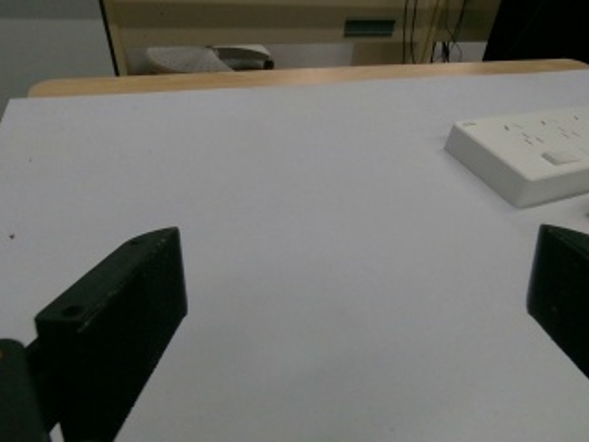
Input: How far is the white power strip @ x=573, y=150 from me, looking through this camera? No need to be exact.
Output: About 12 inches from the camera.
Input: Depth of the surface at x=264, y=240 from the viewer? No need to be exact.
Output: It's about 9 inches away.
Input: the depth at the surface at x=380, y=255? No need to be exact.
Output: Somewhere near 9 inches.
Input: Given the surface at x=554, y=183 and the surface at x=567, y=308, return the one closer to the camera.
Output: It's the surface at x=567, y=308.
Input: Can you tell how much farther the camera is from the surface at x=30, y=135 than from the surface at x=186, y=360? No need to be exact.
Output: 5 inches more distance.
